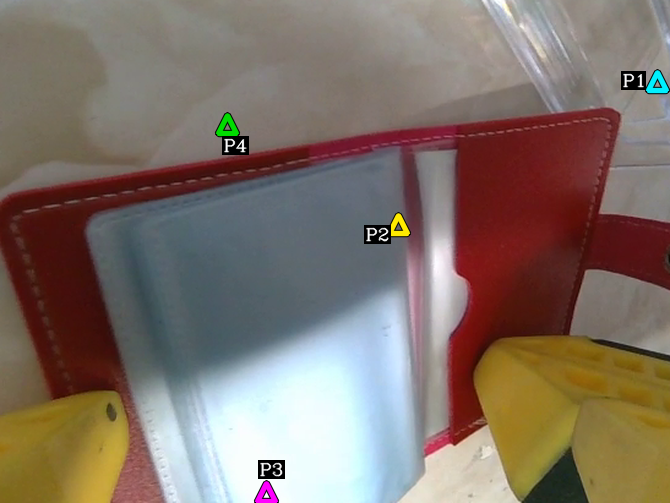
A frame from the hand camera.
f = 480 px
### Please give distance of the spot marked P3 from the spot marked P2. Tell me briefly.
Somewhere around 6.9cm.

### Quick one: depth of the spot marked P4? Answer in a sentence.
I'd say 9.8cm.

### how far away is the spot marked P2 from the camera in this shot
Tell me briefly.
Close to 11.5cm.

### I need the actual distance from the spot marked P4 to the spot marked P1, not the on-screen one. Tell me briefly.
~17.0cm

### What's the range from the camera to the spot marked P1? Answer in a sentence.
It's about 17.8cm away.

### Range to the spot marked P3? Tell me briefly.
11.0cm or so.

